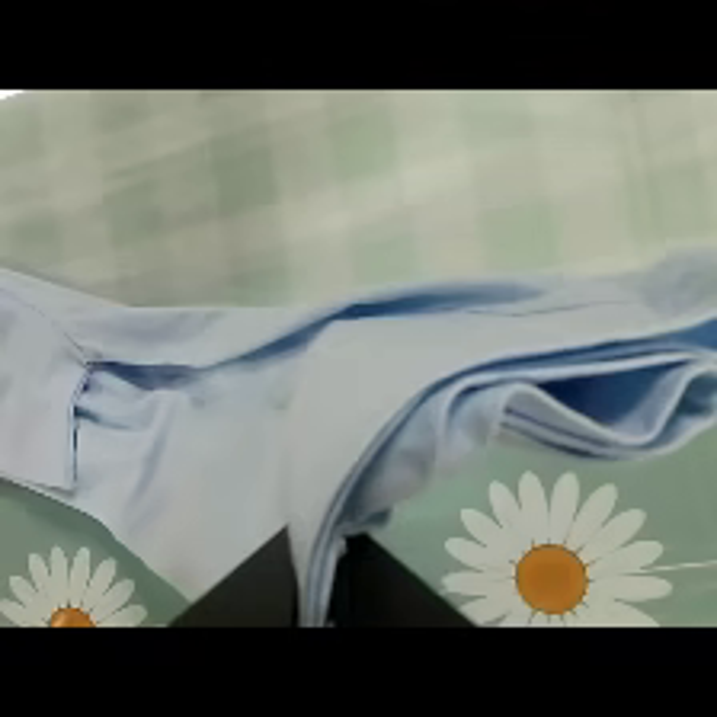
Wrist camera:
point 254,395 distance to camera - 17.2 in.
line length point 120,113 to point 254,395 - 8.5 in.
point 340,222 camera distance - 17.4 in.
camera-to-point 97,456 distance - 18.4 in.
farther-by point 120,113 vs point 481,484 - 2.9 in.
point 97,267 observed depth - 19.3 in.
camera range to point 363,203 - 17.3 in.
